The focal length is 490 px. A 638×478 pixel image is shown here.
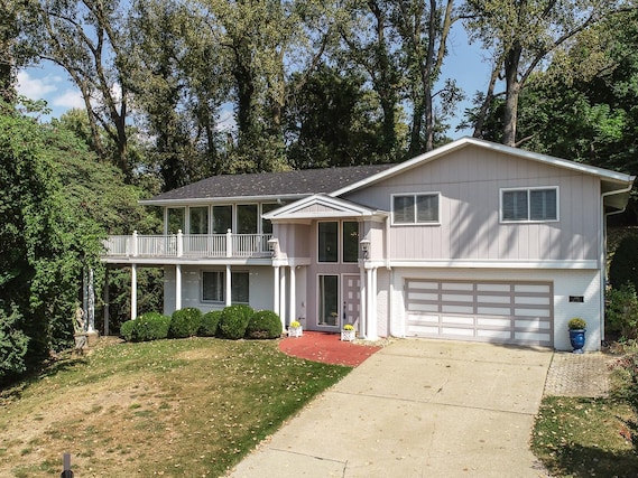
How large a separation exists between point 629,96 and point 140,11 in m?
32.5

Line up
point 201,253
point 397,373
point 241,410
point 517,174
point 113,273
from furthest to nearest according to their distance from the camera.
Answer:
point 113,273 → point 201,253 → point 517,174 → point 397,373 → point 241,410

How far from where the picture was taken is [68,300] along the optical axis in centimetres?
1444

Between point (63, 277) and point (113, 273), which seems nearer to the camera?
point (63, 277)

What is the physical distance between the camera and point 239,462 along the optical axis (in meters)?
7.90

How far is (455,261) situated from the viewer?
1547 cm

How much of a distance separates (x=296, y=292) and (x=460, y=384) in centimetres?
843

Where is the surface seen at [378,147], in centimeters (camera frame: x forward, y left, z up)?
(3536, -434, 671)

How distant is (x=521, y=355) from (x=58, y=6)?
34989mm

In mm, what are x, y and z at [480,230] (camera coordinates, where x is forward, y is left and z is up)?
(15158, -5080, 283)

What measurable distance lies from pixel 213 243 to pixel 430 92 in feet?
57.2

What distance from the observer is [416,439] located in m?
8.50

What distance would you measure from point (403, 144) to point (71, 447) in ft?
105

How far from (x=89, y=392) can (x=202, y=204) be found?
409 inches

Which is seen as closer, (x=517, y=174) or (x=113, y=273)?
(x=517, y=174)

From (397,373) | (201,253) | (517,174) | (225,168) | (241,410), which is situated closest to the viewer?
(241,410)

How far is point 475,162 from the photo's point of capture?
50.1 ft

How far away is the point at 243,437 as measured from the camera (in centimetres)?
882

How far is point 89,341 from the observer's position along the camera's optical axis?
58.6 feet

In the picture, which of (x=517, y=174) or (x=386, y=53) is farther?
(x=386, y=53)

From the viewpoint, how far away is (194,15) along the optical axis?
31.8 meters

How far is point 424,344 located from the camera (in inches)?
608

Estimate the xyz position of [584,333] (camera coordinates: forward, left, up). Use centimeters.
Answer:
(1370, -760, -269)
